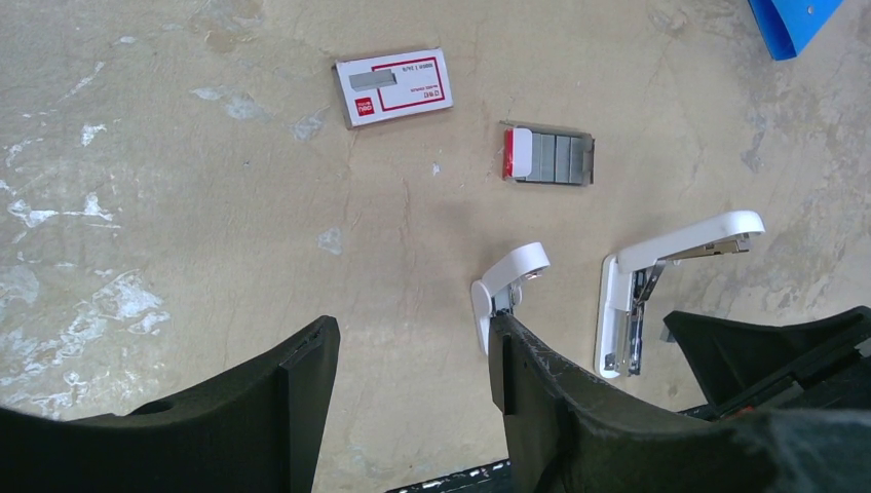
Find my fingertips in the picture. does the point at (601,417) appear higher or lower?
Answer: Lower.
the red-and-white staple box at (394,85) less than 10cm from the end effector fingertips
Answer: No.
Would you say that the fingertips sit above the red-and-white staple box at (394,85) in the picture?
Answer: No.
